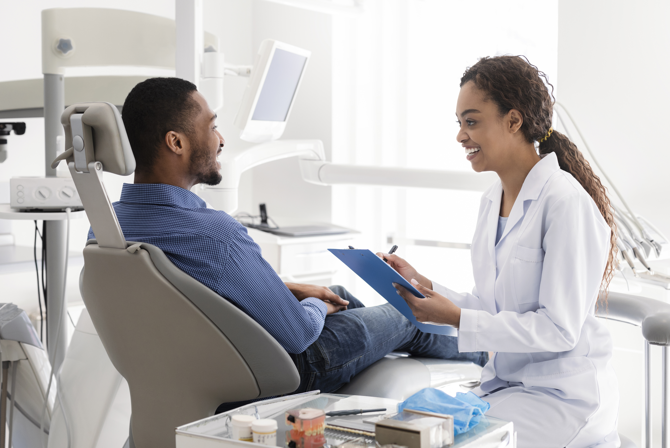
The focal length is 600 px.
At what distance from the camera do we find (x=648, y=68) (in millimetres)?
2248

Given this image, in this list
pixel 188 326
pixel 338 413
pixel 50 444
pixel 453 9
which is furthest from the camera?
pixel 453 9

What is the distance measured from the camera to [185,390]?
3.72ft

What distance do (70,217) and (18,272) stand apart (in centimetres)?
99

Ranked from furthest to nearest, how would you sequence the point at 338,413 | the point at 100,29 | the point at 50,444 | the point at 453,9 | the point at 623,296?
the point at 453,9
the point at 100,29
the point at 50,444
the point at 623,296
the point at 338,413

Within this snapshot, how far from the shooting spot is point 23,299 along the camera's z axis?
9.31ft

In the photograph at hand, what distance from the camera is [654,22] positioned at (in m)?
2.22

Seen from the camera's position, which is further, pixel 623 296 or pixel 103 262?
pixel 623 296

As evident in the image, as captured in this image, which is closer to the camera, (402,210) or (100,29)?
(100,29)

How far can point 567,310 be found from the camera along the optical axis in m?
1.08

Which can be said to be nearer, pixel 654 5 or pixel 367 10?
pixel 654 5

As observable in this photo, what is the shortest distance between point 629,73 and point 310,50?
1.83m

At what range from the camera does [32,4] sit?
2.81m

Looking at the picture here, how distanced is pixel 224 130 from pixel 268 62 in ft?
5.28

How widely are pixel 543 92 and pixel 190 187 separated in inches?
30.5

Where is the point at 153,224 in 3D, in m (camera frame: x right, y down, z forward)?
(-0.36, 0.00, 1.18)

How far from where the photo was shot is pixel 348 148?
3.47 m

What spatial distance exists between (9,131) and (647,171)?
2589mm

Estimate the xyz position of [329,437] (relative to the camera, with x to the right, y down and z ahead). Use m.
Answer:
(-0.01, 0.28, 0.79)

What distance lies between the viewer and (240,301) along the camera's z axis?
1142 millimetres

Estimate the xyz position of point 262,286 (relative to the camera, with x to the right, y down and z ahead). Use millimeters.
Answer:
(-141, 122, 1169)

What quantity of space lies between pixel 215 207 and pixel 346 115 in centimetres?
154

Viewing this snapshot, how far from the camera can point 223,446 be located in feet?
2.53
